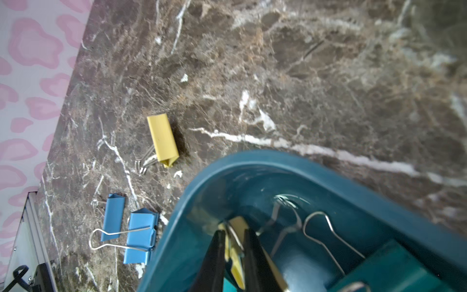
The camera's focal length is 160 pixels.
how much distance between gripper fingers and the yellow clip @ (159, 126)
0.131 m.

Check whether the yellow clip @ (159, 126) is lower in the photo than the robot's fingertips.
No.

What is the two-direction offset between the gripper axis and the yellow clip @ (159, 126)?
0.078 m to the left / 0.028 m up.

